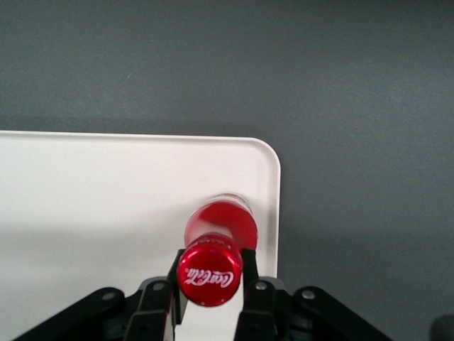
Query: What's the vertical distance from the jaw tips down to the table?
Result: 6.1 inches
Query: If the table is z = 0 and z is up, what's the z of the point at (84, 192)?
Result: 0.0 inches
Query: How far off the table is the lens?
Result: 12.2 inches
